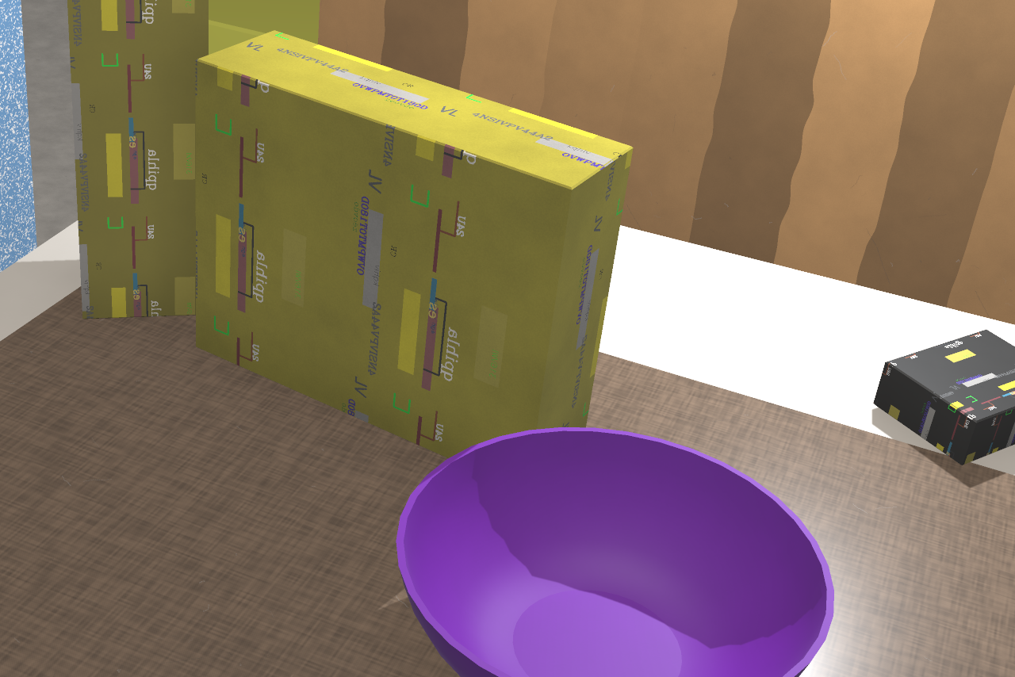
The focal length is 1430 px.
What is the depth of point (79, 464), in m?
0.682
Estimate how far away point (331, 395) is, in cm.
74.2
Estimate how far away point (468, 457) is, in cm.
63.0
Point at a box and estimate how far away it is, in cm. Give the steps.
Location: (400, 243)
Edge pixels: (196, 190), (603, 322)
Apparent size = √((603 − 196)² + (322 − 190)²) = 428 px
Actual size ≈ 21.8 cm
Distance from the camera = focal length × actual size ÷ apparent size = 1430 × 21.8 ÷ 428 = 72.8 cm
